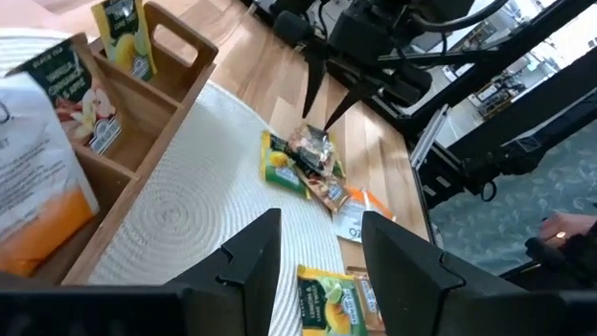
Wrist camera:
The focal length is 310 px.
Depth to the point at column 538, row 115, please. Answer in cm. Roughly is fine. About 190 cm.
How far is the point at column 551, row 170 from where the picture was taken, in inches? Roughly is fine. About 78 in.
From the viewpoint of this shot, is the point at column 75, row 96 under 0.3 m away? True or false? True.
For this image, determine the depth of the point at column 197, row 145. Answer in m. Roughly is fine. About 0.30 m.
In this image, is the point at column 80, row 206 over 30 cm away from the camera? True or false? False.
